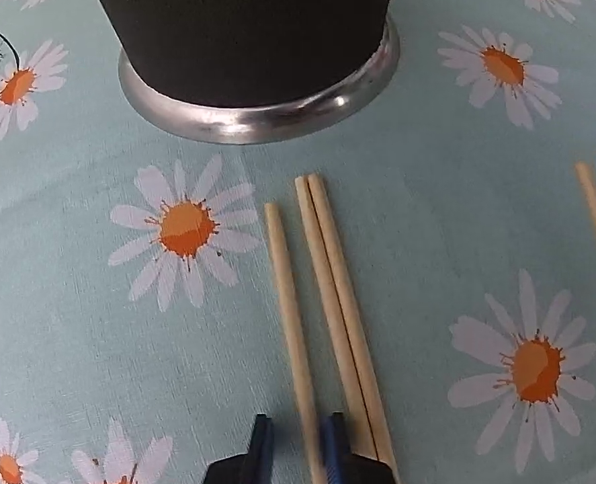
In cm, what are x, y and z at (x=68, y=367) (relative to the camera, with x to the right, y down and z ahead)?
(-8.2, 4.0, 12.5)

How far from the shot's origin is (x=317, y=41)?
0.12 m

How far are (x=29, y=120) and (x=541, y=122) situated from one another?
8.89 inches

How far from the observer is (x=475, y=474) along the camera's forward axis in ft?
0.37

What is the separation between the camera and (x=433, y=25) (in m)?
0.17

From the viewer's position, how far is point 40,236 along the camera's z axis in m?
0.14

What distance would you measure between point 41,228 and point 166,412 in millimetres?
87

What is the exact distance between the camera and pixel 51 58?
170mm

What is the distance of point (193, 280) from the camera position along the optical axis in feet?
0.44

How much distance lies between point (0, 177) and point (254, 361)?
0.460ft

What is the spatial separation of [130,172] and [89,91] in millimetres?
53

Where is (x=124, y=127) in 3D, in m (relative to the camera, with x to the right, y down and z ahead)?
(-0.069, -0.049, 0.153)

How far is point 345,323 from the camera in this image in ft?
0.42

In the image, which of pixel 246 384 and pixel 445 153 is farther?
pixel 445 153

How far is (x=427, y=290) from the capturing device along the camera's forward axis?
132mm

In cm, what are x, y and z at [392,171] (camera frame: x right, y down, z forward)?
(3.3, -2.6, 14.5)

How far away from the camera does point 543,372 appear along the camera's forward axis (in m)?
0.12

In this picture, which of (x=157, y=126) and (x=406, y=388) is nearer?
(x=406, y=388)

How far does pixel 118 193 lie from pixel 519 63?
0.18 metres

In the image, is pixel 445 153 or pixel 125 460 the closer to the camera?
pixel 125 460

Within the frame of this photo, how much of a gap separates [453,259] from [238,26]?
0.10 metres
